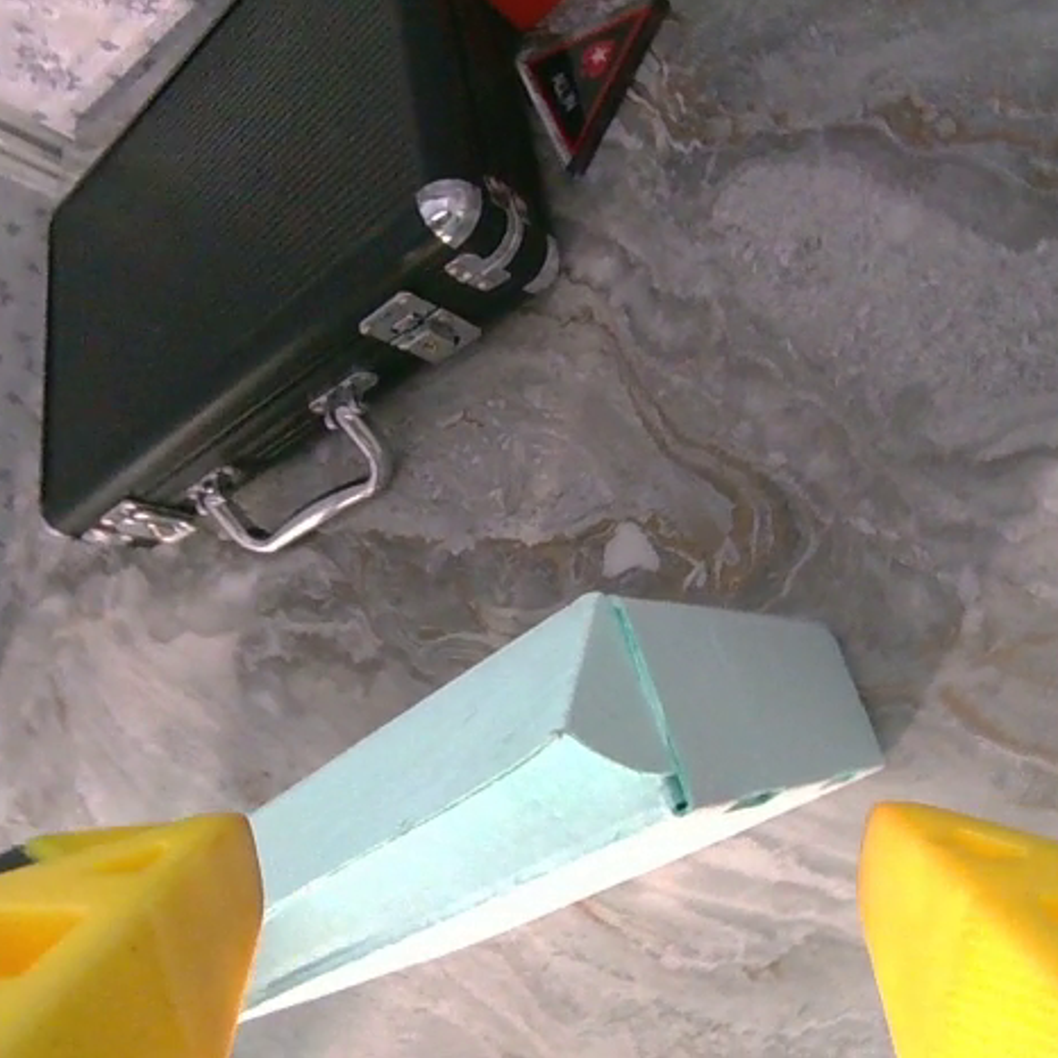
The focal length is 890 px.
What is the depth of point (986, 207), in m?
0.238
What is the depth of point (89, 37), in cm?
63.2
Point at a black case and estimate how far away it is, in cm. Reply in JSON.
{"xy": [312, 221], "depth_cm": 32.6}
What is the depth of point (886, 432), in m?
0.244
